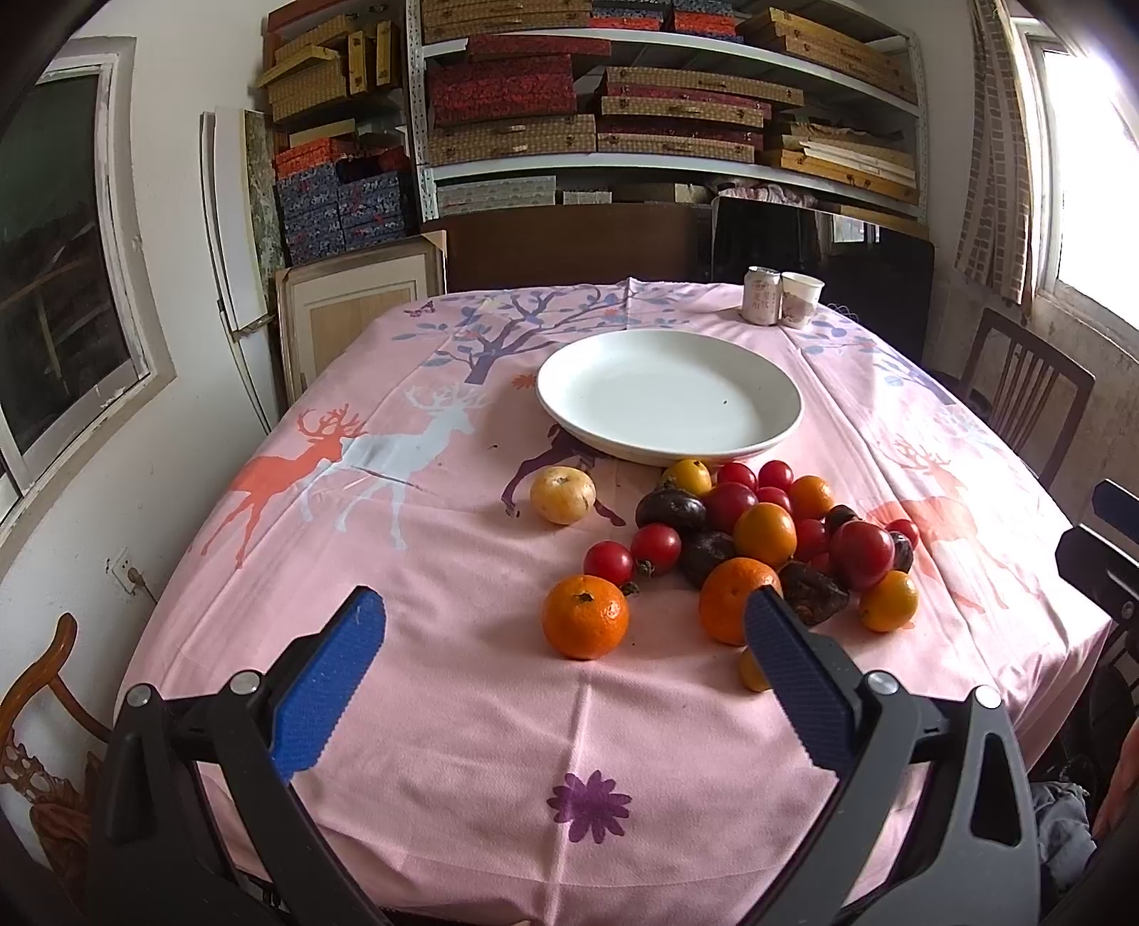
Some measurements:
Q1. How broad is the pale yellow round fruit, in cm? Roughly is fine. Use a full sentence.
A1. The estimated width of the pale yellow round fruit is 4 centimeters.

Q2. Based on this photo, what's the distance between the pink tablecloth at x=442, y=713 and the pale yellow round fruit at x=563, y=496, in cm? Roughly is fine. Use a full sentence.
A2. Going straight from the pink tablecloth to the pale yellow round fruit covers 16 centimeters.

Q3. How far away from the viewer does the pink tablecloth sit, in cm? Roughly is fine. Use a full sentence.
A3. The pink tablecloth is at a depth of 19 centimeters.

